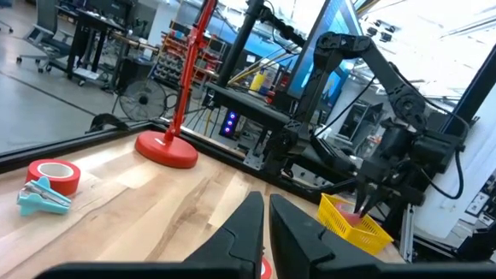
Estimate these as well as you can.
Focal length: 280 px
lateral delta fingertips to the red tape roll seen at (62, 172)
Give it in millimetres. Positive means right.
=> -265
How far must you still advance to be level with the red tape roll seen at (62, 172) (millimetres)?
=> 263
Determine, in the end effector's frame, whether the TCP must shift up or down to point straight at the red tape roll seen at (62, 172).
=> down
